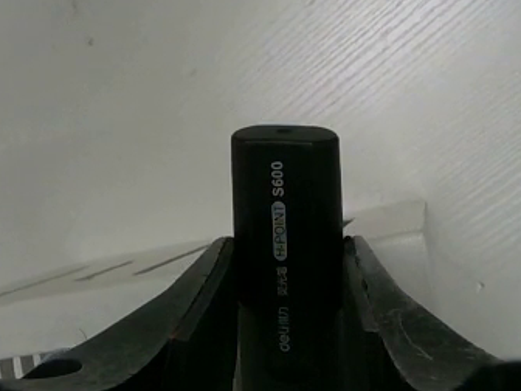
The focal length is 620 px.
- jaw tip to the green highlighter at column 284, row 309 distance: 16 mm.
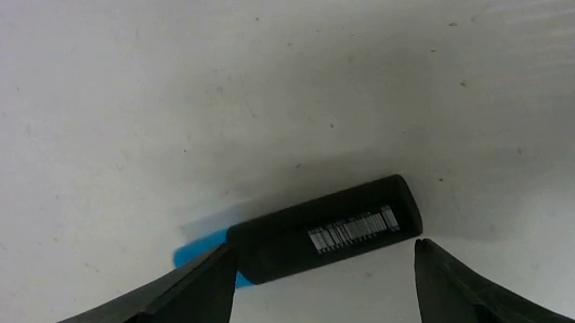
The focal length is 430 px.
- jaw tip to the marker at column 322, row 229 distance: 9 mm.
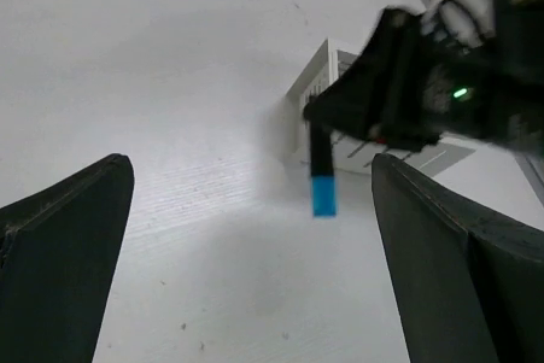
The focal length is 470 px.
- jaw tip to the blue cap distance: 246 mm.
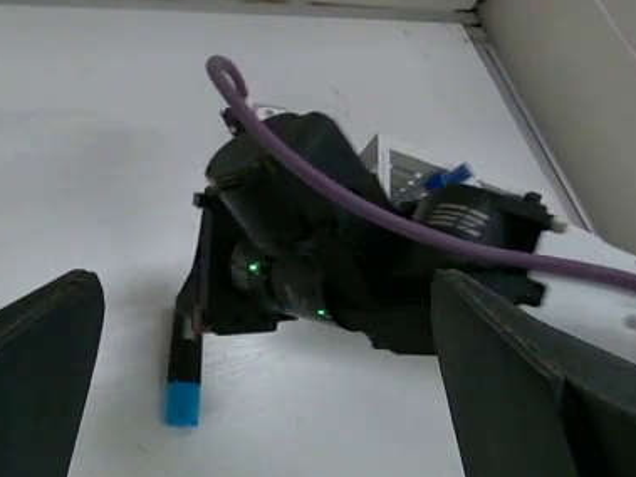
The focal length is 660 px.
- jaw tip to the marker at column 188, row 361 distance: 385 mm.
